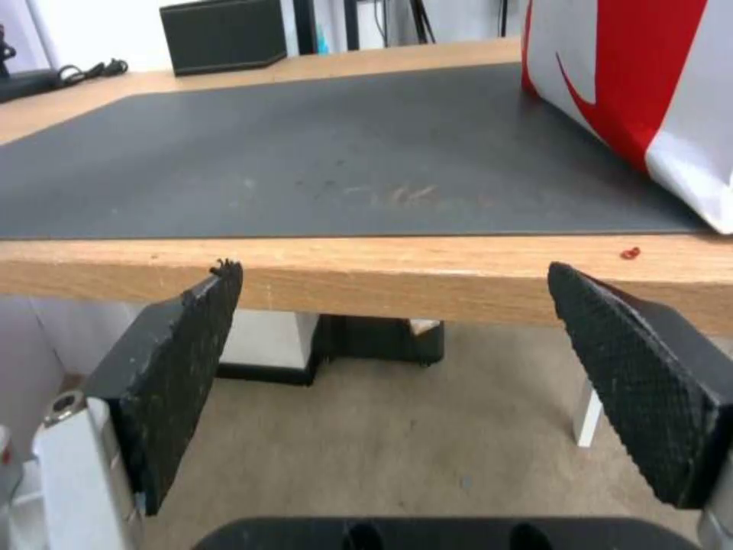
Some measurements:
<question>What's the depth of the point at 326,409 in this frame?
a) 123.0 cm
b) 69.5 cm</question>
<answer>a</answer>
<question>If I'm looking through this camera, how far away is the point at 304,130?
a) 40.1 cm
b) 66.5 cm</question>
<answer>a</answer>
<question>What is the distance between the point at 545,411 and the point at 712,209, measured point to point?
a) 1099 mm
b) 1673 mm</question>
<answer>a</answer>
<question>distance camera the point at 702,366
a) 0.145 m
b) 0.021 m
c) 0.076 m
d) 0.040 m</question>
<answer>c</answer>
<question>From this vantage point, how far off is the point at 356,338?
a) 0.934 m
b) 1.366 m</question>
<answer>b</answer>
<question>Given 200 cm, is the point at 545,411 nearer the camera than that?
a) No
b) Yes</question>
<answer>b</answer>
